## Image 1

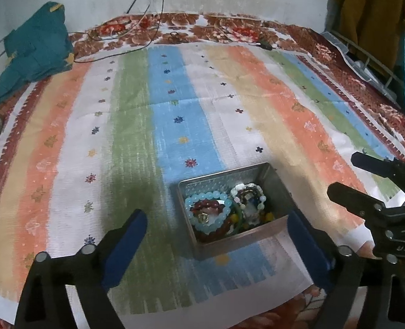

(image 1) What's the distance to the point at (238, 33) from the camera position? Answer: 776 mm
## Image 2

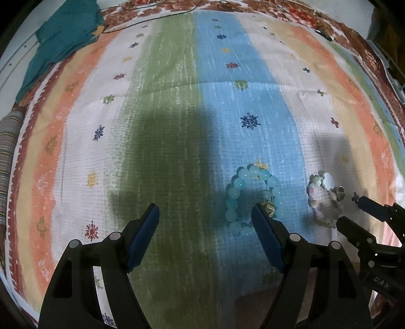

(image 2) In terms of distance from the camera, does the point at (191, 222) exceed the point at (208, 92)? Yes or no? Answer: No
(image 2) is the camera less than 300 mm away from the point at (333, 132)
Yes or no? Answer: Yes
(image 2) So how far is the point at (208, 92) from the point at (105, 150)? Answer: 147 mm
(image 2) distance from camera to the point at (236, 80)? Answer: 192 mm
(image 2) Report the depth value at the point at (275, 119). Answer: 171 mm
